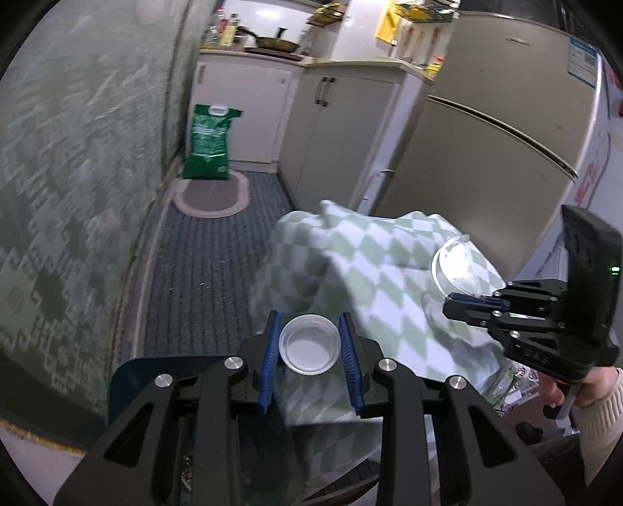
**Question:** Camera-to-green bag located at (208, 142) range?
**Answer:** 1084 mm

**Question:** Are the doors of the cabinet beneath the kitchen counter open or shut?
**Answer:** They are shut.

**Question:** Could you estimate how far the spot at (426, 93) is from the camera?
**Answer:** 454 mm

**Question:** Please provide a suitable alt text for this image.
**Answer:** A gripper holds a small white round object in a kitchen while a person's hand operates another black gripper near a table with a checked cloth.

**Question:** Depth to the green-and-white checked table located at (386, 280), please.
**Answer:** 212 mm

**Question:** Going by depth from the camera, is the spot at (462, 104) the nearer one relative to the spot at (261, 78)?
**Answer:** yes

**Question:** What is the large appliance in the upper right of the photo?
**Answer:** It is a refrigerator with two doors.

